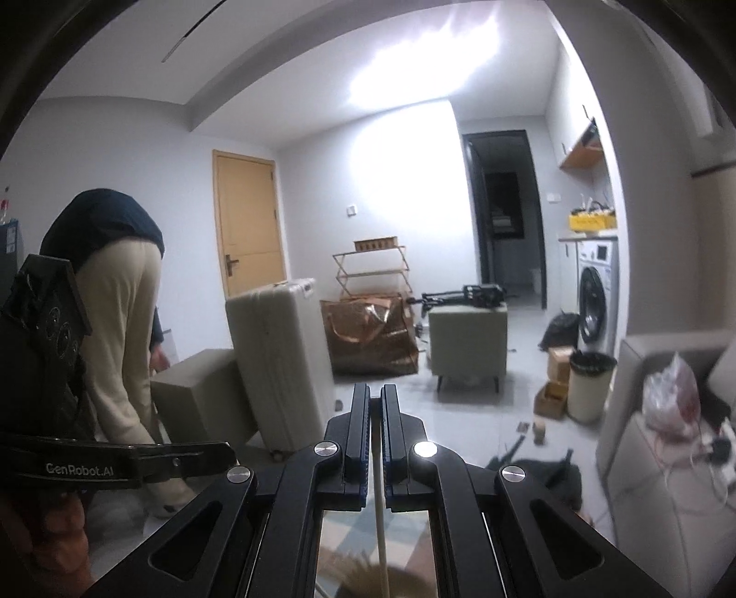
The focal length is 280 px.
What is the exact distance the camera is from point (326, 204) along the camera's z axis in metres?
2.807

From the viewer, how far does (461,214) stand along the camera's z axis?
2338 mm

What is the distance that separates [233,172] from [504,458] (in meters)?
3.160

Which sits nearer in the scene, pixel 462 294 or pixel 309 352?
pixel 309 352

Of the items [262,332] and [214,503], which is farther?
[262,332]

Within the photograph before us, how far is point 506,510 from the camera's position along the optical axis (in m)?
0.056

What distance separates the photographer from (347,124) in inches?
98.91

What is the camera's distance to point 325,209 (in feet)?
9.261

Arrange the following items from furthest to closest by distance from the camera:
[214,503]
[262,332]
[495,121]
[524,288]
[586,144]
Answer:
[524,288] > [495,121] > [586,144] > [262,332] > [214,503]

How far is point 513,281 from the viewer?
155.67 inches

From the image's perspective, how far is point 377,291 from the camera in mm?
2635

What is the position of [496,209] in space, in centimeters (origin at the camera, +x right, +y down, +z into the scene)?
(183.2, -167.0, 380.8)

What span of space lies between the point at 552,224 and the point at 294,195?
9.394 feet

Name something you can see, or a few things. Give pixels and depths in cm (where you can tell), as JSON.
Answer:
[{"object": "person", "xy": [115, 313]}, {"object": "pale chopstick", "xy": [380, 529]}, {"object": "suitcase", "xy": [276, 364], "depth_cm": 97.8}]

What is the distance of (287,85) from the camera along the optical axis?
5.329 feet

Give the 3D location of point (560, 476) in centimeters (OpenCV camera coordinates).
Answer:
(59.7, 50.5, 66.4)

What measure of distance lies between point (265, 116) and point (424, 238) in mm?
1972

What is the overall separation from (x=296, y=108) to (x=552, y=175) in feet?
8.812
